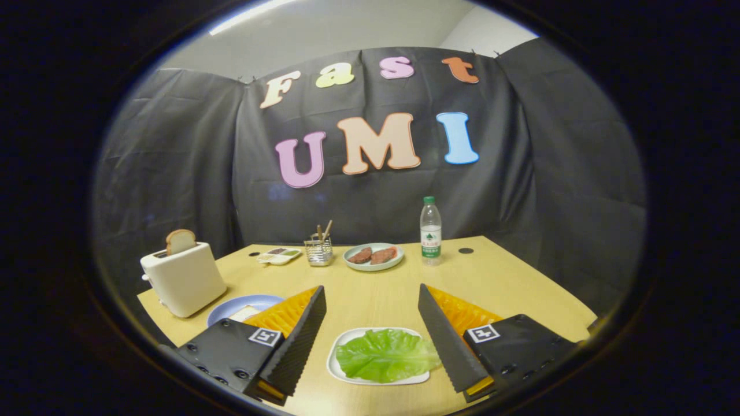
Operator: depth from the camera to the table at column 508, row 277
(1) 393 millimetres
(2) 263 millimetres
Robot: 1
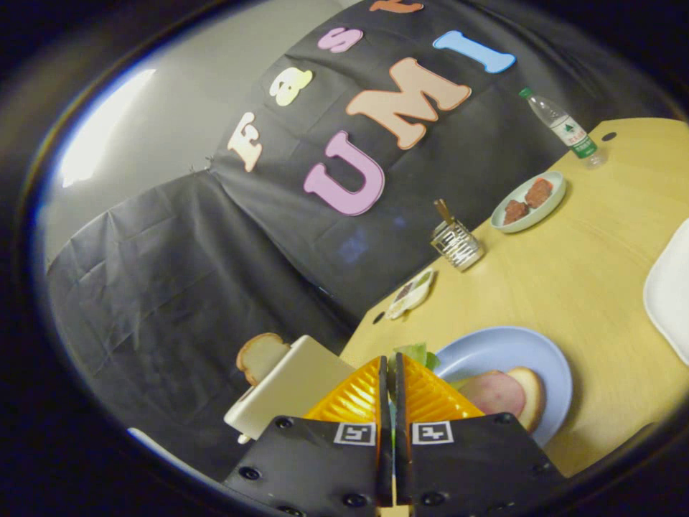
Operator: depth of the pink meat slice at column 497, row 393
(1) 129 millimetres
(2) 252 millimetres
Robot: 1
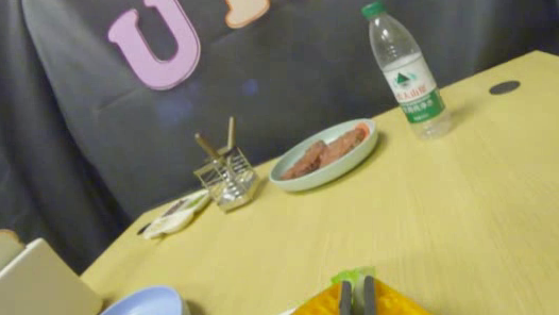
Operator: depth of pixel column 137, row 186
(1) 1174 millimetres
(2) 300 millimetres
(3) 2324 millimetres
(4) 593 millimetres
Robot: 1
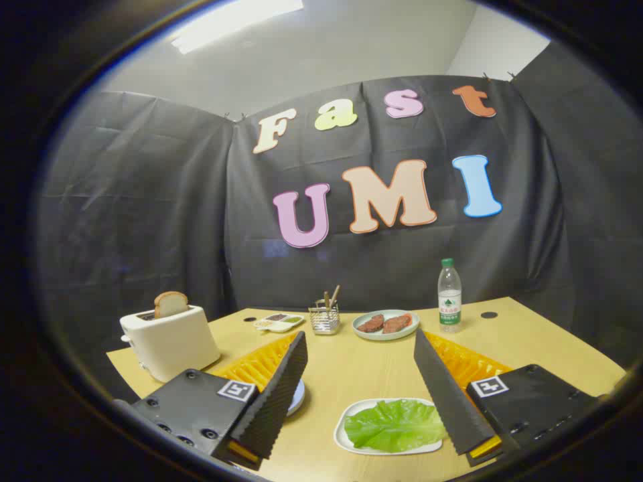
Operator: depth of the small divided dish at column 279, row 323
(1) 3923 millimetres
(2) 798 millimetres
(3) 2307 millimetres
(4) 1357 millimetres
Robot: 2
